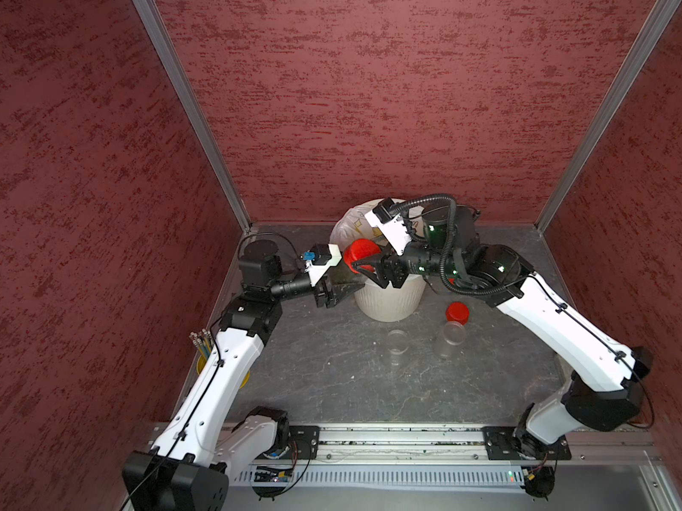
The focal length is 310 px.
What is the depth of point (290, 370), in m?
0.872
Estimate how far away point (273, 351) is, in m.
0.909
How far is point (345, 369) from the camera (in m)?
0.877
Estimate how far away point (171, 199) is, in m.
0.830
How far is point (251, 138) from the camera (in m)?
0.986
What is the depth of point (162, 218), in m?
0.801
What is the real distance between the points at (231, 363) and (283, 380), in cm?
43.8
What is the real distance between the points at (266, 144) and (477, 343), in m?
0.914
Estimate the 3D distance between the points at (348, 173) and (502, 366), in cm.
78.7
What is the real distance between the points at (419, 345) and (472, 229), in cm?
56.7
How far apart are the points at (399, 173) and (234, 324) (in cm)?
76.2
